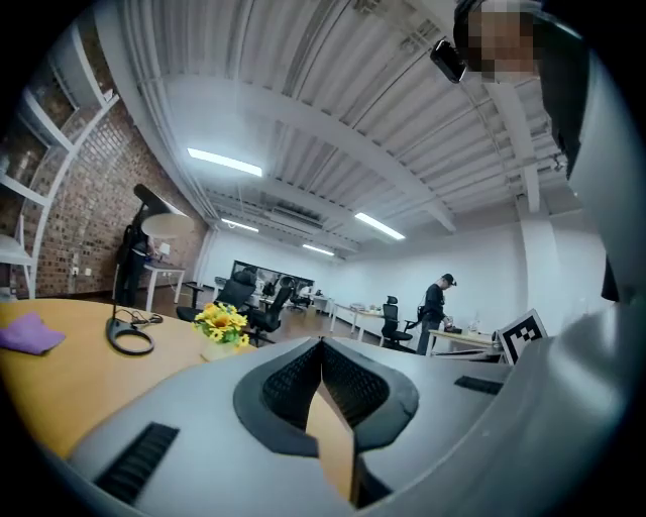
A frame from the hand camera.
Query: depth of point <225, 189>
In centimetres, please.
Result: Point <225, 189> sits about 342.6 cm away.
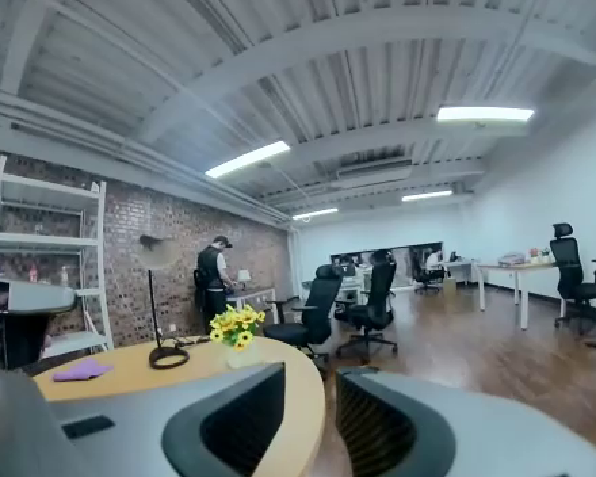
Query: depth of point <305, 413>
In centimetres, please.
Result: Point <305, 413> sits about 29.7 cm away.
